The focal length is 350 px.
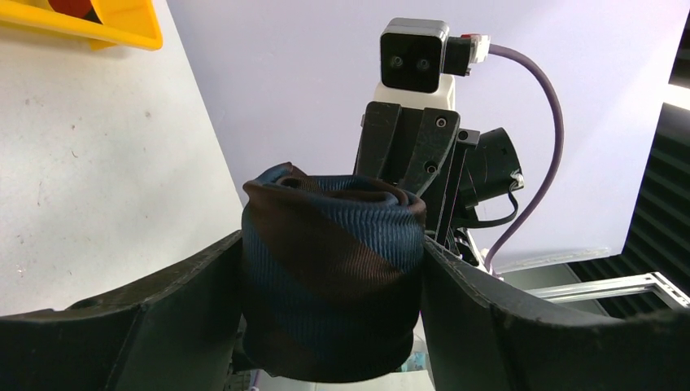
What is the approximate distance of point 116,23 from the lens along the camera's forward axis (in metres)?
0.41

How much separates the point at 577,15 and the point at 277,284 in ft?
2.53

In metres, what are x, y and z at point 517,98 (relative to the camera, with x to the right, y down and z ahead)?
(0.349, -0.201, 0.698)

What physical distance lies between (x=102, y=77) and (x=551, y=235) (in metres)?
0.95

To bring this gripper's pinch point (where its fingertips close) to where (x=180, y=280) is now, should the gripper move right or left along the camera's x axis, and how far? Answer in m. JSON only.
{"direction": "left", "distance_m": 0.036}

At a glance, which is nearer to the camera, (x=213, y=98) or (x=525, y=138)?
(x=213, y=98)

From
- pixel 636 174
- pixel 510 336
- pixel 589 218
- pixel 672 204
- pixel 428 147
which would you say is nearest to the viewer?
pixel 510 336

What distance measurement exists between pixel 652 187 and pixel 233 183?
103.97 inches

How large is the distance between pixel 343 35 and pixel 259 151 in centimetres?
28.6

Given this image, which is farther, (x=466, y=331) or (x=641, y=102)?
(x=641, y=102)

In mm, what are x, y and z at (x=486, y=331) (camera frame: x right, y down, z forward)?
(29, 26, 70)

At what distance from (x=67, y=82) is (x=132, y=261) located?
202mm

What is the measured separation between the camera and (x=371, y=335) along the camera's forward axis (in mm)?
107

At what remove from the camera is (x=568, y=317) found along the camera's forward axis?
2.48 inches

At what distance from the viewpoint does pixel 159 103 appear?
0.51 meters

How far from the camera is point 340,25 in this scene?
63.5 cm

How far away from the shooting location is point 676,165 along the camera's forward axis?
2049 millimetres

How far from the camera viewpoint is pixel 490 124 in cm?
72.5

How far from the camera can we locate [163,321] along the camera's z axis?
7.7 cm

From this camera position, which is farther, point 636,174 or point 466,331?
point 636,174

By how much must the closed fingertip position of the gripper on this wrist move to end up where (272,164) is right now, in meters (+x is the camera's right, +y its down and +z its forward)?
(-0.146, -0.094, 0.610)

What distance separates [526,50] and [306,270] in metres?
0.72

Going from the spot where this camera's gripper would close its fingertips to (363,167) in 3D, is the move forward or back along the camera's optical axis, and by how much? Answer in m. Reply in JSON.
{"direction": "forward", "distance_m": 0.064}

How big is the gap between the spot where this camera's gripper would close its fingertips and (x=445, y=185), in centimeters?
10.4

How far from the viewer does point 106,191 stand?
38.6 cm

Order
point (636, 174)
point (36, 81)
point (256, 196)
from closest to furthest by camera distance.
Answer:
point (256, 196)
point (36, 81)
point (636, 174)

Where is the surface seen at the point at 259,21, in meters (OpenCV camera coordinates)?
(-0.150, -0.322, 0.632)
